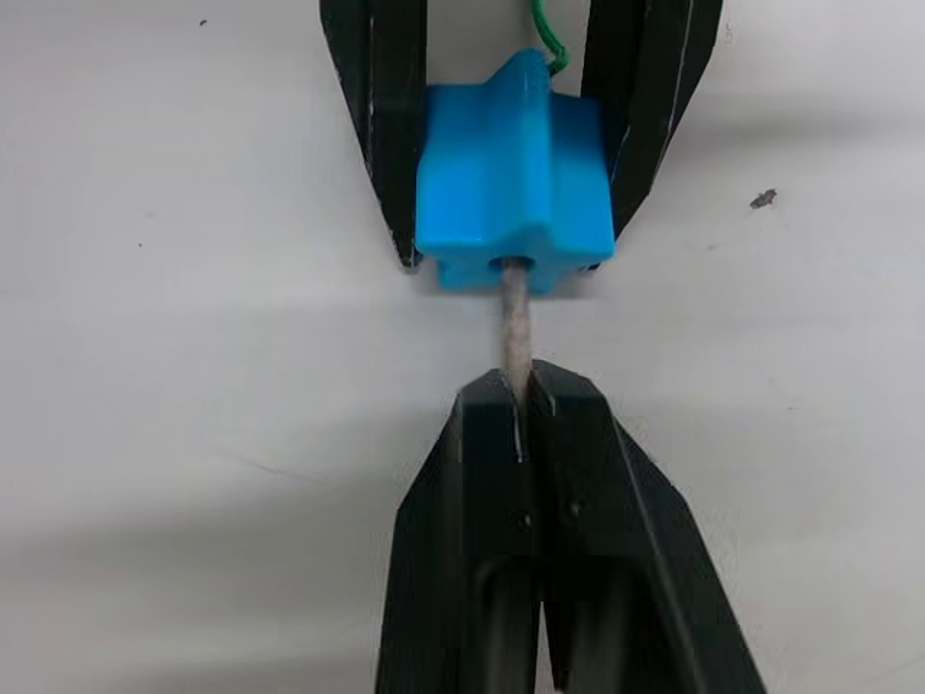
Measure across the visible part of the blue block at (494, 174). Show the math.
Actual span: about 3.1 cm
Opposite edges: (418, 181), (604, 165)
Apparent span = sqrt((604 - 418)^2 + (181 - 165)^2) = 187 px
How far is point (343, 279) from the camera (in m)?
0.109
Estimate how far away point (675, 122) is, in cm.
9.1
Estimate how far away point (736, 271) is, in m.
0.118
